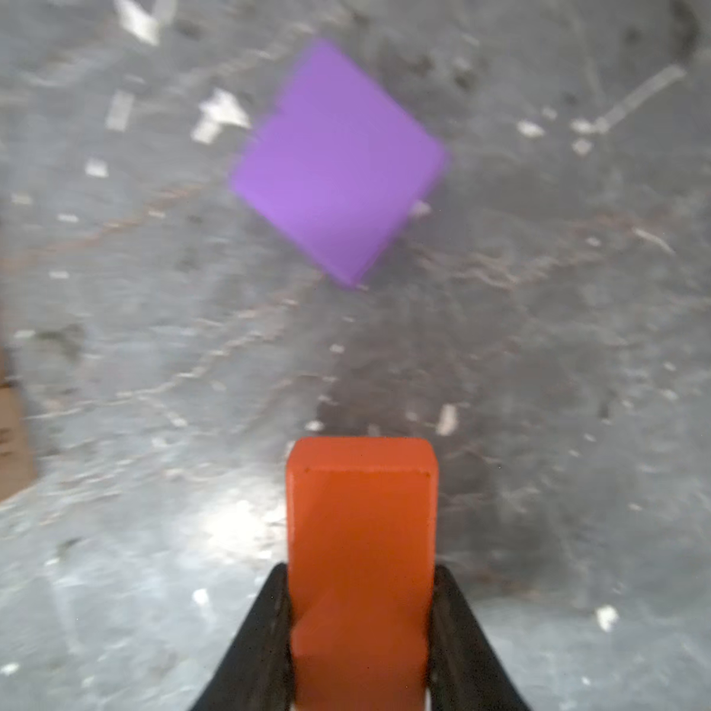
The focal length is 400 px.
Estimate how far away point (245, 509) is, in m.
0.101
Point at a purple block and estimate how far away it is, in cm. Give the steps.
Location: (342, 161)
Edge pixels: (275, 110), (403, 223)
Size in the image = √((403 − 275)² + (223 − 110)²) = 171 px
Physical size ≈ 2.9 cm
Depth = focal length × physical size ÷ size in the image = 400 × 2.9 ÷ 171 = 6.8 cm
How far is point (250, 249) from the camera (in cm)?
9.0
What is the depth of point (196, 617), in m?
0.108
